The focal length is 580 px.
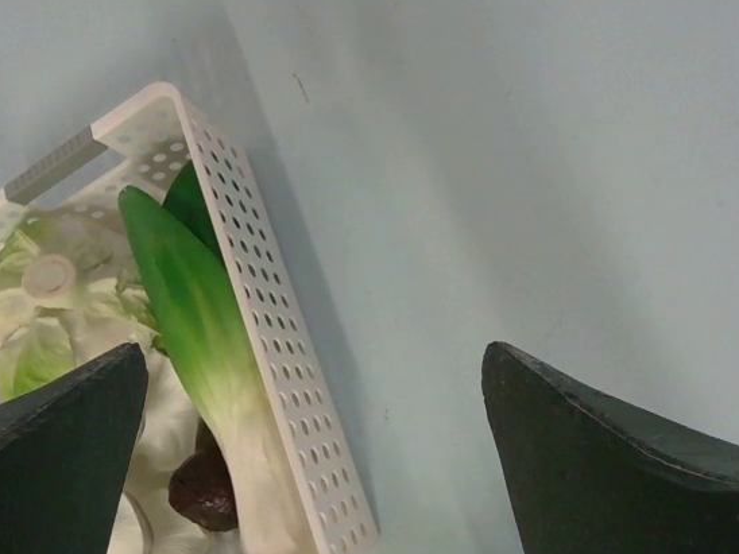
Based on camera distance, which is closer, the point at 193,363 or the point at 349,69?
the point at 193,363

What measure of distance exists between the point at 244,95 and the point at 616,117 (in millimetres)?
233

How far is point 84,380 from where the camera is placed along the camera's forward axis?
0.107m

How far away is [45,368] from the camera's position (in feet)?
1.025

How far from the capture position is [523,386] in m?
0.124

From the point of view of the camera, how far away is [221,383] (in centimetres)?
30.3

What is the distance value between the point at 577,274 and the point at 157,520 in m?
0.285

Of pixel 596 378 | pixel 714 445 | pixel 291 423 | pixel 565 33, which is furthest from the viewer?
pixel 565 33

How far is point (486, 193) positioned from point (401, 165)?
54mm

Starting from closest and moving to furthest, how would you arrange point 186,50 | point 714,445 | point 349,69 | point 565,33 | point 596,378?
point 714,445, point 596,378, point 565,33, point 349,69, point 186,50

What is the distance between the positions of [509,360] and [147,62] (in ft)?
1.327

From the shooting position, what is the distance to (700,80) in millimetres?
304

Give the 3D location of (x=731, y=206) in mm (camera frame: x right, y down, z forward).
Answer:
(171, -33, 292)

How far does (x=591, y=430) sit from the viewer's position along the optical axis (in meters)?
0.094

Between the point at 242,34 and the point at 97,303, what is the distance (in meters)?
0.214

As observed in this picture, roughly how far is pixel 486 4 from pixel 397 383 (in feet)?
0.740

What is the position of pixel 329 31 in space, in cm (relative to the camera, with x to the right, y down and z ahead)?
(-2.7, -16.0, 38.0)

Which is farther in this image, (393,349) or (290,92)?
(290,92)

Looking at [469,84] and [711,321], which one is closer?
[711,321]

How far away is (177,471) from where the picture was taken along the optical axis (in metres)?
0.329

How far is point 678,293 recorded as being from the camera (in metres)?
0.294

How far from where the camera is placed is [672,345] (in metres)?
0.292

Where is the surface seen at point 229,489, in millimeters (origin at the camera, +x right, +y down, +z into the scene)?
(-79, 120, 318)
